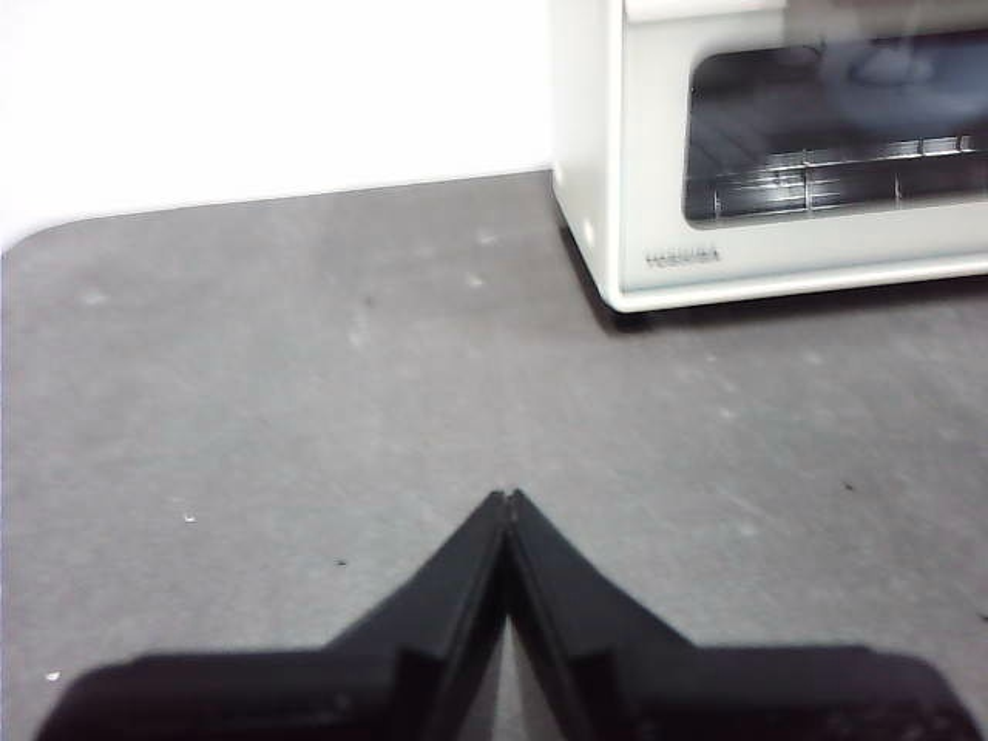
Must the end effector translate rightward to align with the toaster oven at (618, 155)? yes
How far must I push the gripper forward so the fingertips line up with the toaster oven at (618, 155) (metres)? 0.258 metres
Vertically, in the tool's frame, how far is it from the tool tip's line to the toaster oven at (618, 155) (metres)? 0.050 metres up
